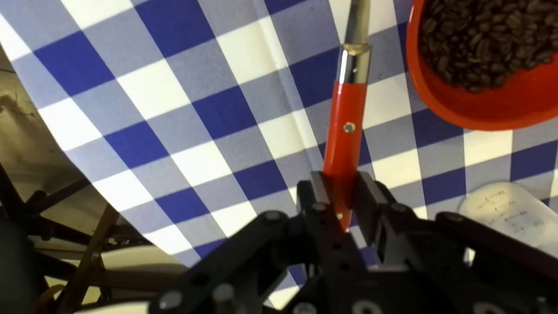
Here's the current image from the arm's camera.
The distance from the camera to the spoon at (346, 130) is 0.146 metres.
The spoon at (346, 130) and the surface at (420, 244) are 0.062 metres apart.
In the depth comparison of the surface at (94, 86) and the surface at (441, 264), the closer one is the surface at (441, 264).
Of the surface at (67, 103) and the surface at (420, 244), the one farther from the camera is the surface at (67, 103).
The estimated depth of the surface at (204, 60) from the camera is 0.255 metres.
The image puts the surface at (46, 167) at a depth of 1.270 metres.
The surface at (141, 282) sits 0.847 metres from the camera.
Measured point to point, the surface at (46, 167) and the surface at (67, 103) are 1.251 metres apart.
